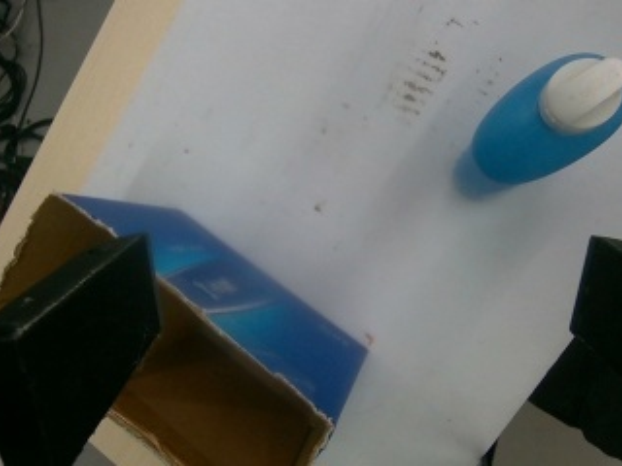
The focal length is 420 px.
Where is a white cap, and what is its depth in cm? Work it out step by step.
Location: (582, 98)
Opposite edges: (585, 59), (585, 131)
Apparent size = 131 - 59 = 72 px
Actual size ~ 3.3 cm
Depth = focal length * actual size / apparent size = 420 * 3.3 / 72 = 19.2 cm
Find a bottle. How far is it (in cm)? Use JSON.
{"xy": [560, 111], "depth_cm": 20.0}
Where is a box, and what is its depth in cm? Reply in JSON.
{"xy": [236, 393], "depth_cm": 40.7}
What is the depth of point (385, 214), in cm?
40.4
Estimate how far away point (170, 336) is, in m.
0.396
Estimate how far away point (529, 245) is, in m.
0.377
